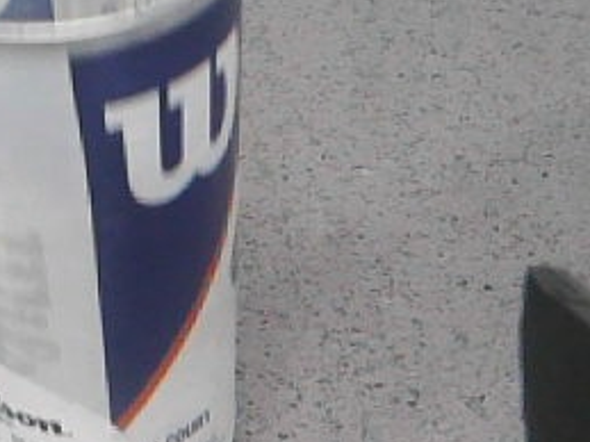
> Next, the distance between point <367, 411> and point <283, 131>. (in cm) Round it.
13
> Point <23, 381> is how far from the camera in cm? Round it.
26
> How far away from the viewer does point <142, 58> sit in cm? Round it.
19
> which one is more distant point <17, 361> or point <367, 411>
point <367, 411>
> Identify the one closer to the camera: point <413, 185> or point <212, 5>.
point <212, 5>
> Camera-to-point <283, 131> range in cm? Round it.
46
